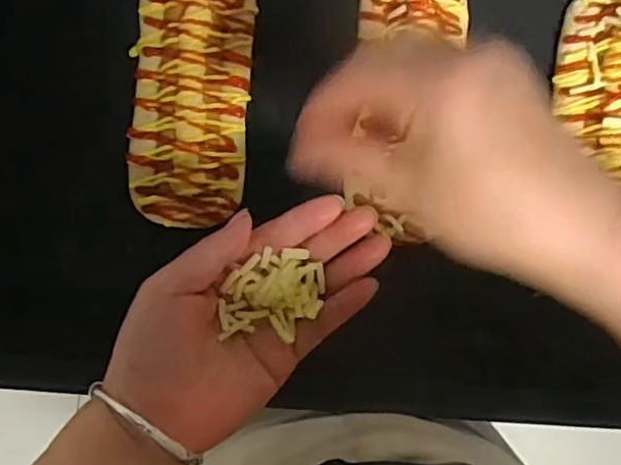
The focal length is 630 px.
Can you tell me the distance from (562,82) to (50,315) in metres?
0.401

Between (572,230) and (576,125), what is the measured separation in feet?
0.840

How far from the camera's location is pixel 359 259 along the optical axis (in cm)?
34.4

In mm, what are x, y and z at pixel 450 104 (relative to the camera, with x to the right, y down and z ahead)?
(53, -48, 244)

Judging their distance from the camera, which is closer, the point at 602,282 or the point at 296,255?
the point at 602,282

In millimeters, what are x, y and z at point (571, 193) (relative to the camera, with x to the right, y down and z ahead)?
(96, -14, 238)

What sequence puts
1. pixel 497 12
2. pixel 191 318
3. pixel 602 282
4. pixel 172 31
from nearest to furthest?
pixel 602 282, pixel 191 318, pixel 172 31, pixel 497 12

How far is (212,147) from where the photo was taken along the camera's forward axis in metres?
0.433

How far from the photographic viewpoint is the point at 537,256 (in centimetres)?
24.3

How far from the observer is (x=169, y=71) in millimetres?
428

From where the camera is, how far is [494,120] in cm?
24.0

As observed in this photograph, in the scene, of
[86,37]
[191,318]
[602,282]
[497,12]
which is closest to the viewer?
[602,282]

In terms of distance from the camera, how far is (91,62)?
484 millimetres

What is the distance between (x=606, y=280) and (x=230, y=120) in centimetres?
27.6

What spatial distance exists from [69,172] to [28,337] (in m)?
0.124

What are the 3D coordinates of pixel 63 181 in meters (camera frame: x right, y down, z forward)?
(-0.182, -0.037, 0.463)

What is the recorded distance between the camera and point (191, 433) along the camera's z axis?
0.306m

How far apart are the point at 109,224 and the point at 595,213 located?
35.9cm

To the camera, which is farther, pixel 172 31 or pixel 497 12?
pixel 497 12

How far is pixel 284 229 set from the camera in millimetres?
340

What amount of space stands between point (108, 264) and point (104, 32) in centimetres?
17.9

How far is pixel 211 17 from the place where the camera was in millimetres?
426

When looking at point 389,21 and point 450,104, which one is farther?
point 389,21
